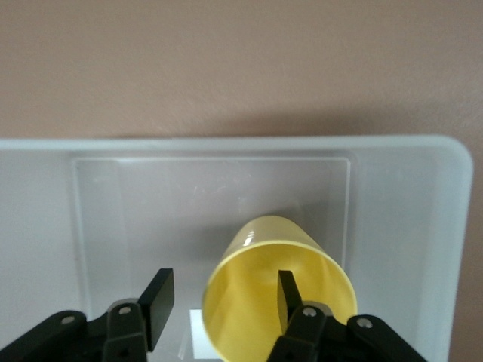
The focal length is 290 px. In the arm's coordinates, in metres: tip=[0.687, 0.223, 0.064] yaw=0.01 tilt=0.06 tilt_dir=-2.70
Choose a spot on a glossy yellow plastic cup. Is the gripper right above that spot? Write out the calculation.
Glossy yellow plastic cup: pixel (240, 309)
Spot straight below the gripper: (230, 275)
Error right in the image ≈ 0.006 m
Error up in the image ≈ -0.021 m
Image right, in the arm's axes = (cos(yaw), sin(yaw)) = (cos(0.01), sin(0.01)) = (1.000, 0.010)
Image up, in the arm's axes = (-sin(yaw), cos(yaw)) = (-0.010, 1.000)
Move = error right * image right + error up * image up = 0.006 * (1.000, 0.010) + (-0.021) * (-0.010, 1.000) = (0.006, -0.021) m
Goal = tip + move = (0.687, 0.223) + (0.006, -0.021) = (0.693, 0.202) m
Length of the move = sqrt(0.006^2 + (-0.021)^2) = 0.022 m
Lined up (within 0.02 m)? 0.022 >= 0.02, so no
